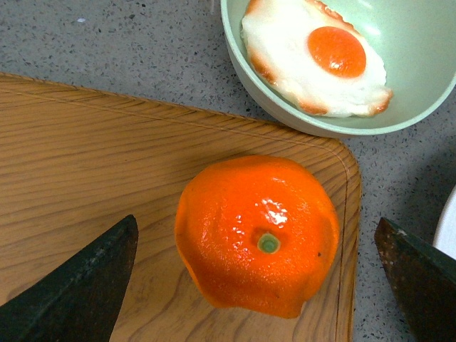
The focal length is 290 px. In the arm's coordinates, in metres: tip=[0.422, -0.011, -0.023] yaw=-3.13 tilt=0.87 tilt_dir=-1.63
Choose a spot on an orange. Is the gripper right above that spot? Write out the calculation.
Orange: at (258, 231)
Spot straight below the gripper: (250, 236)
Gap right in the picture ≈ 0.002 m
Gap up in the picture ≈ 0.002 m
Picture right, in the arm's axes = (cos(yaw), sin(yaw)) = (cos(-3.13), sin(-3.13)) = (-1.000, -0.012)
Picture up, in the arm's axes = (-sin(yaw), cos(yaw)) = (0.012, -1.000)
Move = gap right × picture right + gap up × picture up = 0.002 × (-1.000, -0.012) + 0.002 × (0.012, -1.000) = (-0.002, -0.002) m
Goal = tip + move = (0.422, -0.011) + (-0.002, -0.002) = (0.420, -0.013) m
Distance to move = √((-0.002)² + (-0.002)²) = 0.003 m
Lined up (within 0.02 m)? 0.003 < 0.02, so yes
